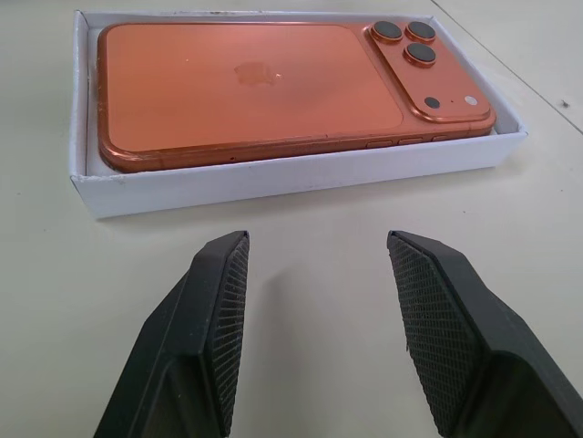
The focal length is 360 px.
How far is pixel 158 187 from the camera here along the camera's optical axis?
0.388ft

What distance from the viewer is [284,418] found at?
0.092 meters

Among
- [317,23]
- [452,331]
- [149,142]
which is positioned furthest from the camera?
[317,23]

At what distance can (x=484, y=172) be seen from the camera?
17.1 centimetres

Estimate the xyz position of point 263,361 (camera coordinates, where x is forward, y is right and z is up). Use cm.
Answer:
(10.1, -0.7, -4.0)

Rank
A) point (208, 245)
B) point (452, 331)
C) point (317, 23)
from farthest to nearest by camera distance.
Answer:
point (317, 23) > point (208, 245) > point (452, 331)

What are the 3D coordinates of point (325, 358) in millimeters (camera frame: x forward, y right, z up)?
(104, 11, -41)

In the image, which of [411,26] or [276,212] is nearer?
[276,212]

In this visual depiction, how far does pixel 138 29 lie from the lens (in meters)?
0.152

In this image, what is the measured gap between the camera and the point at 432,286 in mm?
73

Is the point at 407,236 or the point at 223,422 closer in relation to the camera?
the point at 223,422

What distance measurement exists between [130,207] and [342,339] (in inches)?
3.27

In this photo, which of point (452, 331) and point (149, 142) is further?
point (149, 142)

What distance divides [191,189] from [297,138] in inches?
1.65

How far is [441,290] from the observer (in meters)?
0.069

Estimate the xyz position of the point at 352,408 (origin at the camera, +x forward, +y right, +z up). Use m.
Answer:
(0.096, 0.018, -0.051)

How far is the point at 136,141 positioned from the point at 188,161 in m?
0.018

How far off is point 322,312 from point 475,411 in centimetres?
5.6

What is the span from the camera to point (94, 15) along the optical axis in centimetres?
15.2

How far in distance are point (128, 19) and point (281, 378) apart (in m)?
0.160

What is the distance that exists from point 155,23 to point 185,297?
0.142 m

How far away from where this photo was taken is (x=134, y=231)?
0.405 ft

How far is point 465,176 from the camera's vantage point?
0.549 feet
